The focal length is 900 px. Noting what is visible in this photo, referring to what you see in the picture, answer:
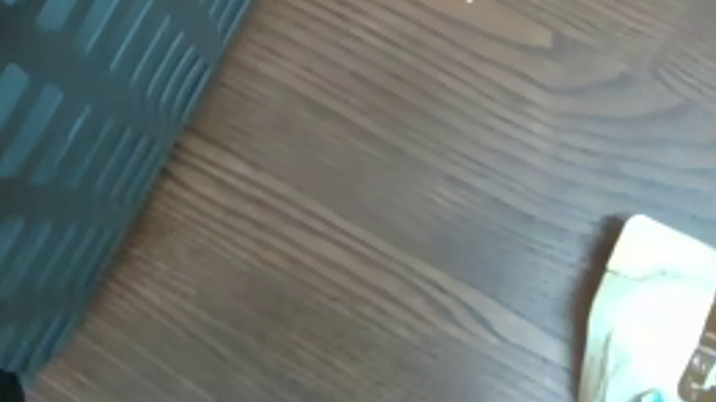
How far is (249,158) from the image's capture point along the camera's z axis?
0.417 meters

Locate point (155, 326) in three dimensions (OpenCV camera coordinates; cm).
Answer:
(-8.8, 5.4, 41.4)

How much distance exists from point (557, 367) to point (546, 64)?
0.137 meters

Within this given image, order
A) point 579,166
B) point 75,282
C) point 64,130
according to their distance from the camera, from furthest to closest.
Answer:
point 579,166
point 75,282
point 64,130

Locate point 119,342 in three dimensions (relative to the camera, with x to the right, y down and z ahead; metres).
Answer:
(-0.103, 0.061, 0.415)

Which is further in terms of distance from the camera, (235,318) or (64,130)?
(235,318)

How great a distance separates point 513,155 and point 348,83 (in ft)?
0.273

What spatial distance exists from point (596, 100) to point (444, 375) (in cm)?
14.2

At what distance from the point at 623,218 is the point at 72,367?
0.252 metres

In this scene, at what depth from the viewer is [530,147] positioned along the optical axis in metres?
0.407

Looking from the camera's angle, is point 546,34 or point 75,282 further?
point 546,34

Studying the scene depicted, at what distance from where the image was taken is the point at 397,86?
415 millimetres

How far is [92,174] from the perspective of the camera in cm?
29.7

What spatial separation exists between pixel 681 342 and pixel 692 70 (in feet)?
0.427

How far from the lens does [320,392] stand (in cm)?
40.6

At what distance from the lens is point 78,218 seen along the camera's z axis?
1.016ft

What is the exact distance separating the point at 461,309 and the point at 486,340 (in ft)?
0.056

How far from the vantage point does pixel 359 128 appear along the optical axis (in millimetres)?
414

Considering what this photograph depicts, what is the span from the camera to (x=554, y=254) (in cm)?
40.2

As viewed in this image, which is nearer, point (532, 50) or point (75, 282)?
point (75, 282)

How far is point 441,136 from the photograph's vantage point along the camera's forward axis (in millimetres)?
411

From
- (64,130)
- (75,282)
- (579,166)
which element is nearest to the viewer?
(64,130)

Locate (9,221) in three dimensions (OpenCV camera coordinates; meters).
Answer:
(-0.093, 0.005, 0.251)
